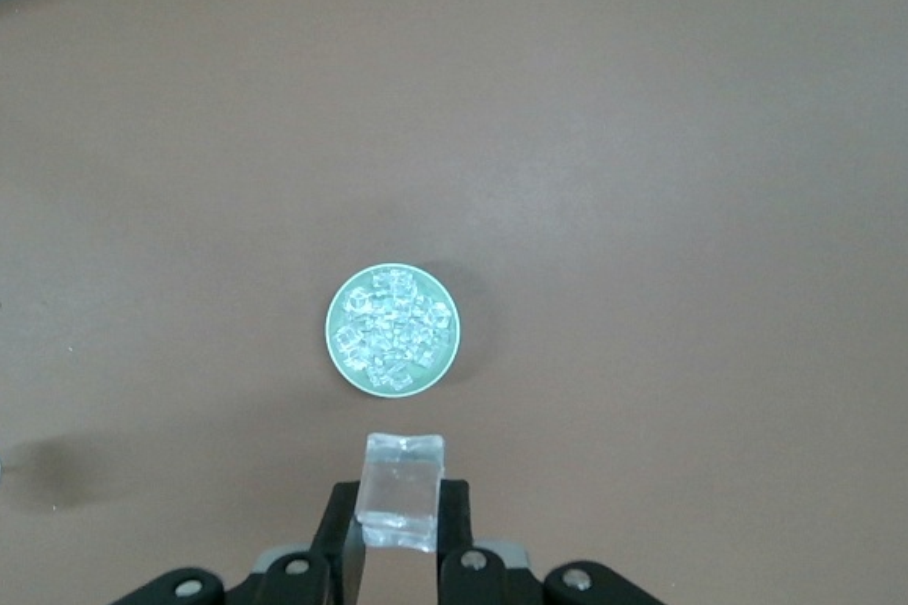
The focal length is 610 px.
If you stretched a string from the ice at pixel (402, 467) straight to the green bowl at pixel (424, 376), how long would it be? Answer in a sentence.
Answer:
The real-world distance between the ice at pixel (402, 467) and the green bowl at pixel (424, 376) is approximately 46.3 cm.
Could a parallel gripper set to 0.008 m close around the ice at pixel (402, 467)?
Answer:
No
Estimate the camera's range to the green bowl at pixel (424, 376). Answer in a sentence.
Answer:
Seen from the camera, the green bowl at pixel (424, 376) lies at a depth of 61.8 cm.
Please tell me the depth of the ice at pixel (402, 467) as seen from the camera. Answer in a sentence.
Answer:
The ice at pixel (402, 467) has a depth from the camera of 15.7 cm.
